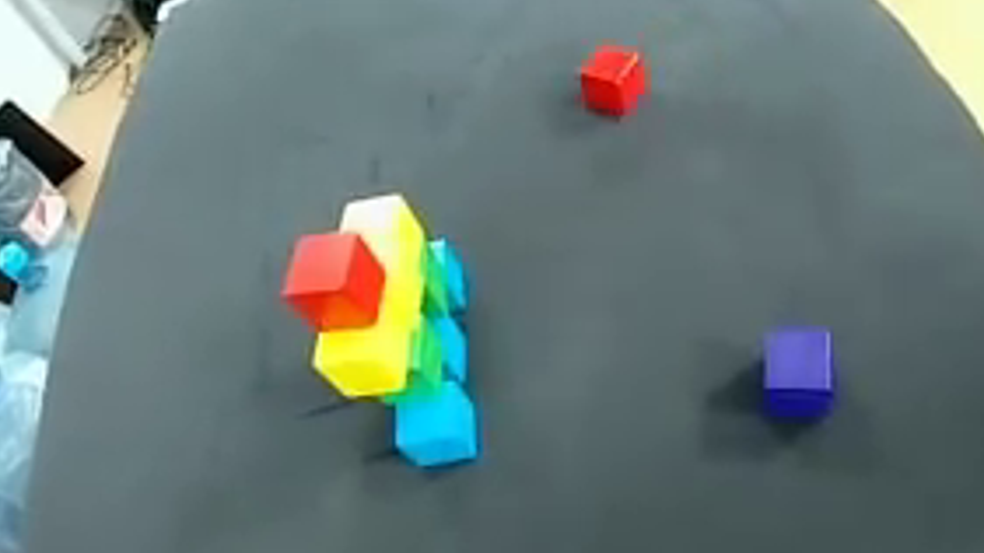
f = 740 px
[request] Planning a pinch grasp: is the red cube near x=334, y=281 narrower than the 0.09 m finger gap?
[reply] Yes
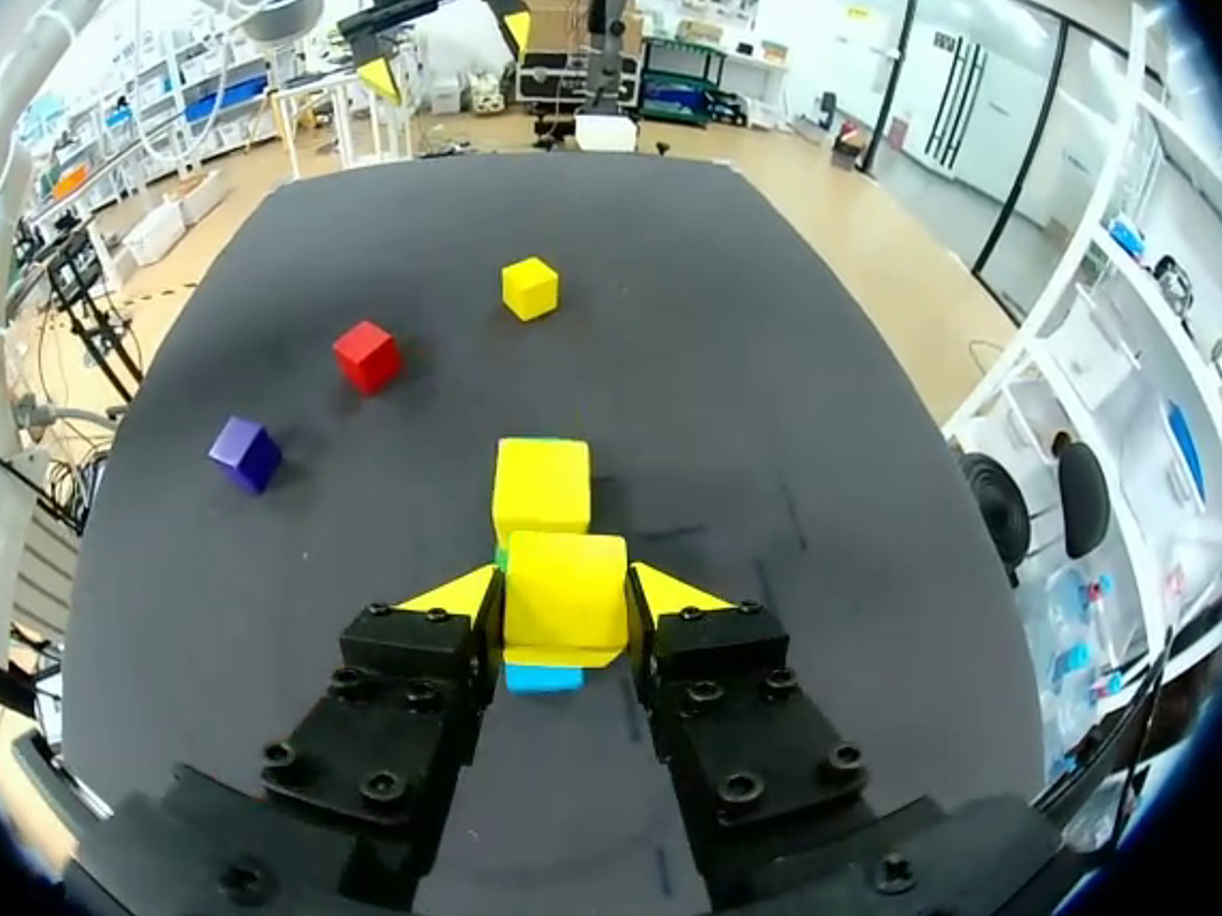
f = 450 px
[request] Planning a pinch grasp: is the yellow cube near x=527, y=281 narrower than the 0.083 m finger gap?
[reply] Yes
